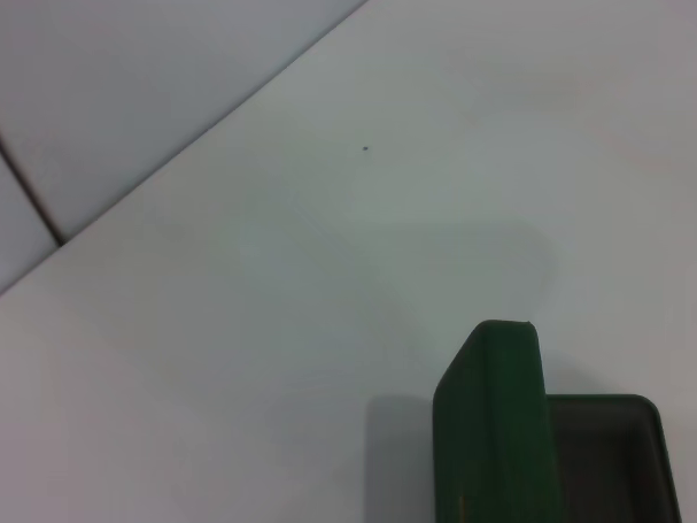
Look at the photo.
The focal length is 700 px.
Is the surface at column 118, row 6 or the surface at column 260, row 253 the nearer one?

the surface at column 118, row 6

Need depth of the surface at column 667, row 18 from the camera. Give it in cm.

44.2 centimeters

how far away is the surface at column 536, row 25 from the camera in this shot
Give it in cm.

44.2 centimeters

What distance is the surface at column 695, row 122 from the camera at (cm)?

40.0 centimeters

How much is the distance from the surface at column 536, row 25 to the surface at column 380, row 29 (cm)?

9.8 centimeters

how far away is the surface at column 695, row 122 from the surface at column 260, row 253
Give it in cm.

25.6 centimeters

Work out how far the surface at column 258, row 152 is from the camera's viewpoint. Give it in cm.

40.1 centimeters

